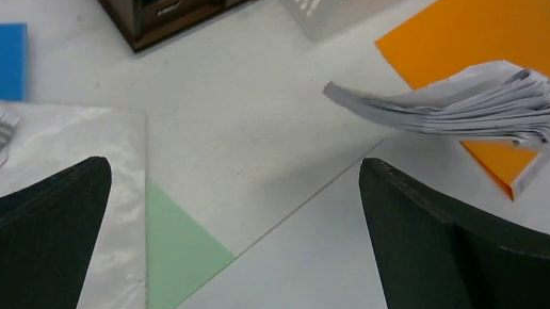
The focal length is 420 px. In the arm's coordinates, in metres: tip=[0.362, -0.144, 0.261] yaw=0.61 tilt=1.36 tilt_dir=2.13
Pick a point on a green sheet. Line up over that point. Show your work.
Green sheet: at (184, 256)
Going straight down, the gripper lands at: (185, 264)
Offset right in the image ≈ -0.001 m
Offset up in the image ≈ 0.008 m
Image right, in the arm's axes = (cos(yaw), sin(yaw)) = (cos(0.61), sin(0.61)) = (0.820, 0.573)
Image up, in the arm's axes = (-sin(yaw), cos(yaw)) = (-0.573, 0.820)
Move = offset right * image right + offset up * image up = -0.001 * (0.820, 0.573) + 0.008 * (-0.573, 0.820) = (-0.005, 0.006) m
Target = tip + move = (0.362, -0.144) + (-0.005, 0.006) = (0.357, -0.138) m
Length of the move = sqrt((-0.005)^2 + 0.006^2) = 0.008 m
Lined up already (within 0.02 m)? 0.008 < 0.02, so yes
